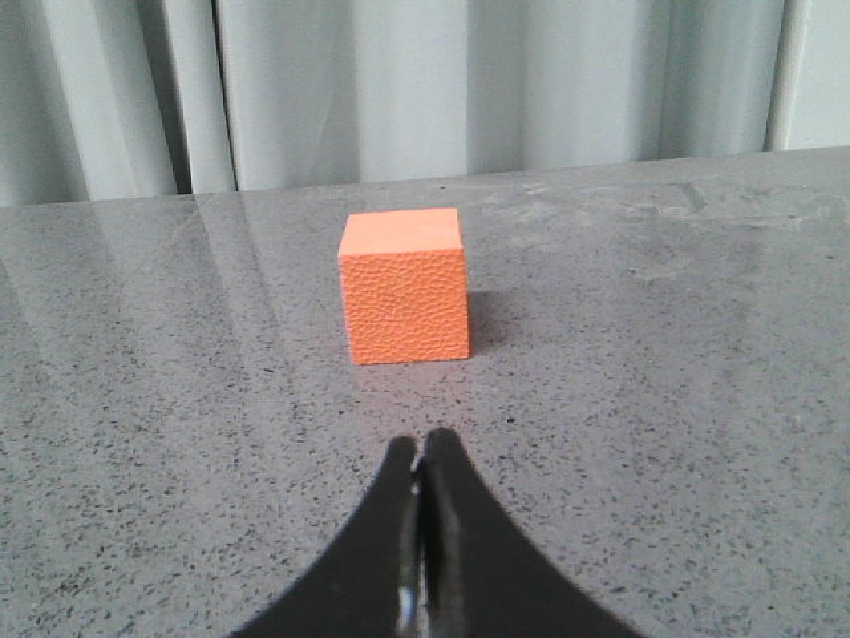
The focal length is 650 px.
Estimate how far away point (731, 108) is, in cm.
63.8
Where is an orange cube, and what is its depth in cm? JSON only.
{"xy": [403, 262], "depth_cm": 30.3}
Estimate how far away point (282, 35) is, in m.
0.60
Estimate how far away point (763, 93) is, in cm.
63.2
